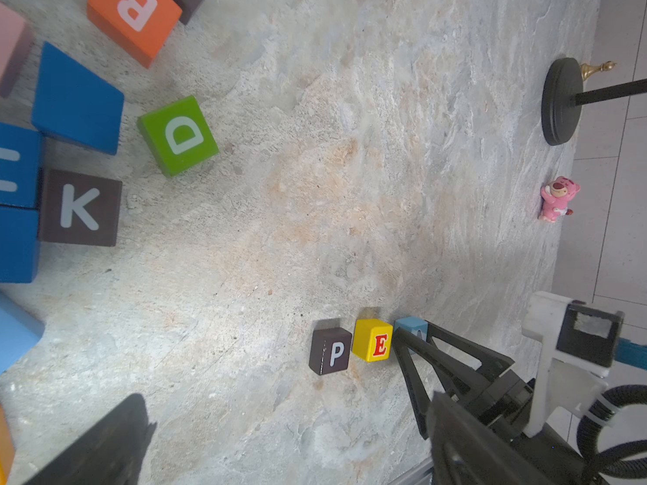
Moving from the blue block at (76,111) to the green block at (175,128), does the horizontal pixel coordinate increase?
yes
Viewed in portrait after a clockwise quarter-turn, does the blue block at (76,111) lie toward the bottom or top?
top
